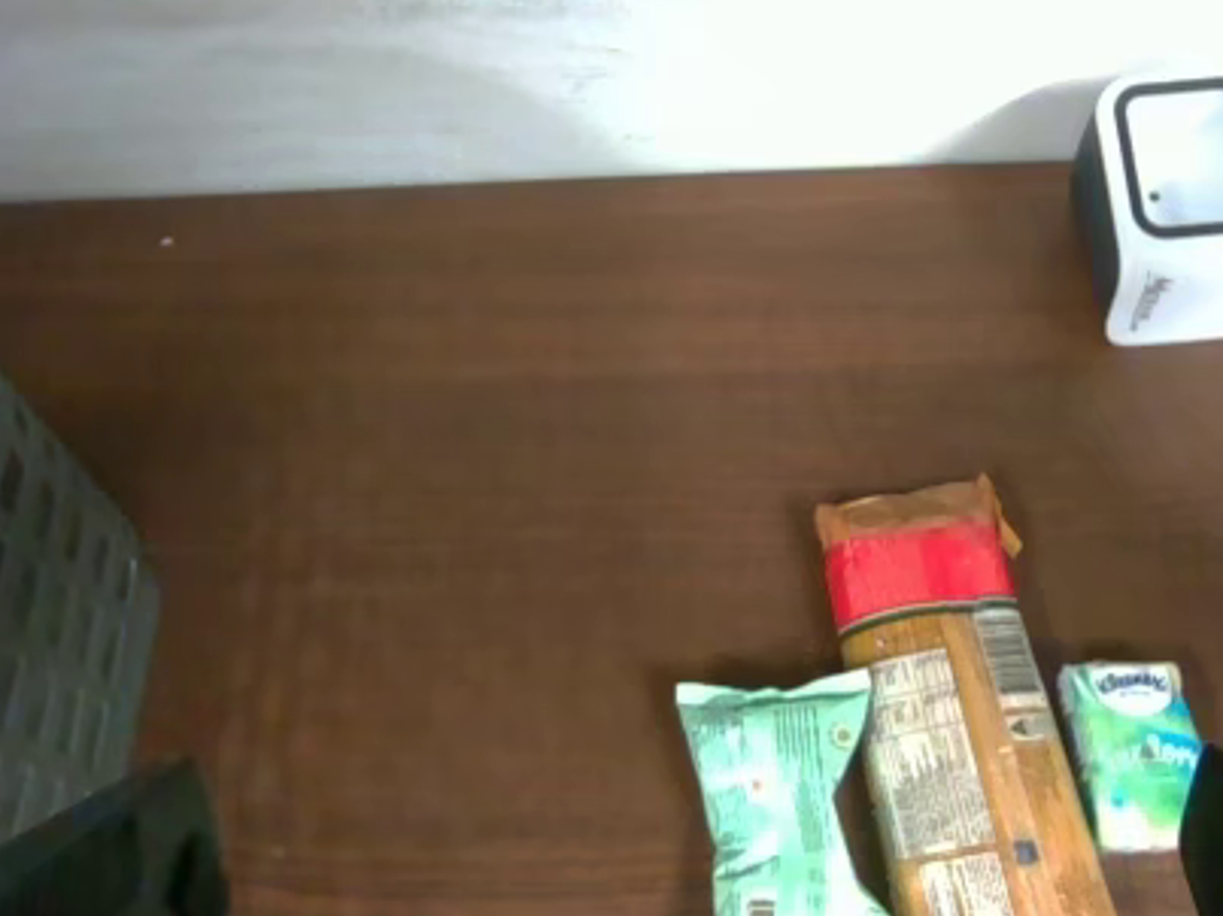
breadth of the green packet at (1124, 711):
5 cm
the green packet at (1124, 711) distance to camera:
42 cm
